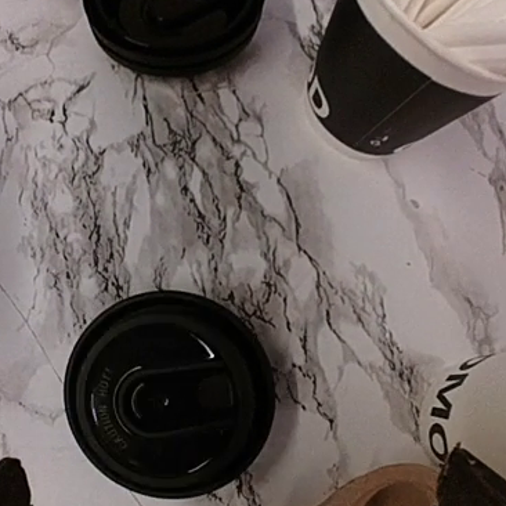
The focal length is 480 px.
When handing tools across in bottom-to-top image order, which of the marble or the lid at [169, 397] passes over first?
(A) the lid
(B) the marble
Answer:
A
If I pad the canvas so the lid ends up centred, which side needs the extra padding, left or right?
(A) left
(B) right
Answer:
A
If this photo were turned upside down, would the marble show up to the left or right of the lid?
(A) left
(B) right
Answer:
B
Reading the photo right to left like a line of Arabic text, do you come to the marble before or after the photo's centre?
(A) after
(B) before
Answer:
A
